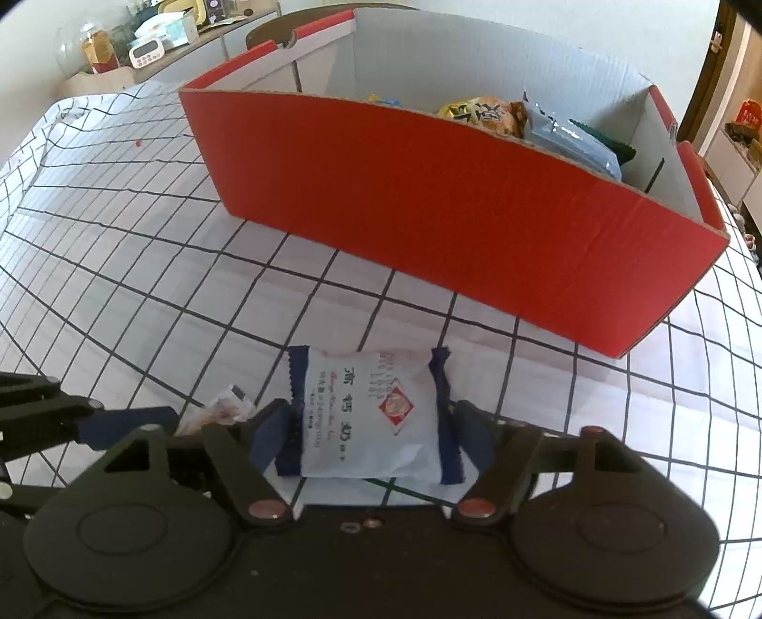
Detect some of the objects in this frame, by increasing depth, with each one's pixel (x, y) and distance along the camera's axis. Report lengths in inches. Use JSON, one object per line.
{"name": "red cardboard box", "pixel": [334, 136], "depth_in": 5.3}
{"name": "yellow snack packet", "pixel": [494, 114], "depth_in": 7.1}

